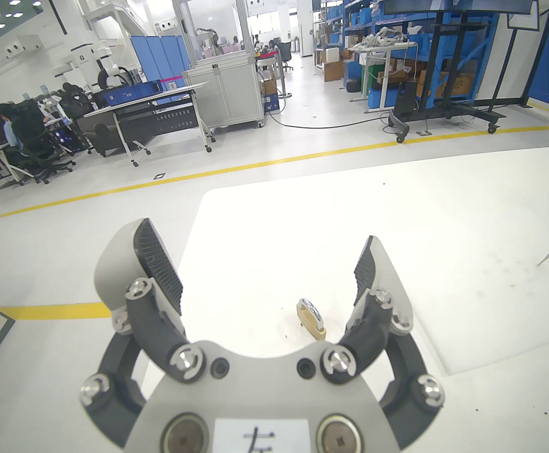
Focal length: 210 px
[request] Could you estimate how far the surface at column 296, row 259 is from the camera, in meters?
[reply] ~0.339 meters.
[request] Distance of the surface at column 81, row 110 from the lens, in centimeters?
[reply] ~308.9 centimeters.
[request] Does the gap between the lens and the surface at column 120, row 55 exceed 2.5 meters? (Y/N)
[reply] Y.
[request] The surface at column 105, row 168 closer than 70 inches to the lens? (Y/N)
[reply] N.
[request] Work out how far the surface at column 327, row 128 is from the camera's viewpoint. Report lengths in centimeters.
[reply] ~252.3 centimeters.
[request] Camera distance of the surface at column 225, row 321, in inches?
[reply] ~11.3 inches.
